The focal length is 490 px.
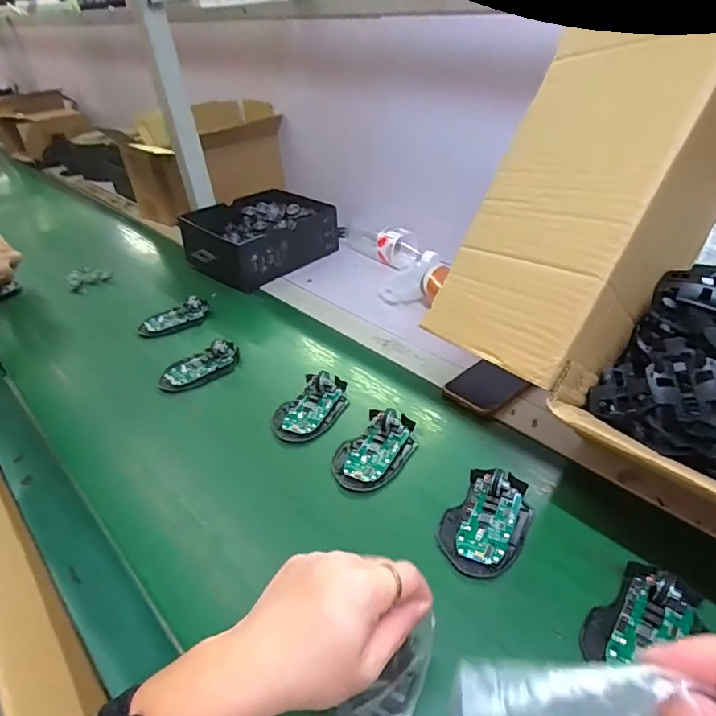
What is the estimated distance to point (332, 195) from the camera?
1.04 metres

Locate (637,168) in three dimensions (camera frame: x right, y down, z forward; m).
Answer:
(0.221, -0.147, 0.395)

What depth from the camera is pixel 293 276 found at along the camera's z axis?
36.04 inches

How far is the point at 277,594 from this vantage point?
0.957 feet

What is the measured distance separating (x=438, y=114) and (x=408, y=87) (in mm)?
70

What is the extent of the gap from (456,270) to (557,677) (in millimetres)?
414

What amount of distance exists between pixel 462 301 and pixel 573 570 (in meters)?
0.27

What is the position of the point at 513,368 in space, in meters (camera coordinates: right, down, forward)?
(0.135, 0.010, 0.422)

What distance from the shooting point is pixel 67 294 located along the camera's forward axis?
0.96 m

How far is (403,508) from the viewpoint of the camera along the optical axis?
0.48m

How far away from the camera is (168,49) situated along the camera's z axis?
809 mm

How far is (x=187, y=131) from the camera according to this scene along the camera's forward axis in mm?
888

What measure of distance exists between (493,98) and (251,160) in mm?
496

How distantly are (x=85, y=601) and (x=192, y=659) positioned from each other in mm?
206

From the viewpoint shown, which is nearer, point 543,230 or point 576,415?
point 576,415

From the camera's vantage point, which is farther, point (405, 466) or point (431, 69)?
point (431, 69)

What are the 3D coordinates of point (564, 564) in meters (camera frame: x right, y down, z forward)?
(0.189, 0.189, 0.428)

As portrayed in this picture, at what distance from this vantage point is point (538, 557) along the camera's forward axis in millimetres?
439

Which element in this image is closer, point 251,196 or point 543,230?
point 543,230

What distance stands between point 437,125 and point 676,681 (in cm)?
84.4

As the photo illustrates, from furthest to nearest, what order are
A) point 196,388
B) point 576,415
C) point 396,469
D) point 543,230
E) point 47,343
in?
point 47,343 > point 196,388 > point 396,469 > point 543,230 > point 576,415

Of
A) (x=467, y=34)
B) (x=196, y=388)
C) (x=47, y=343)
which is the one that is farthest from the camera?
(x=47, y=343)

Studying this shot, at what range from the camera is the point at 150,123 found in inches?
39.91
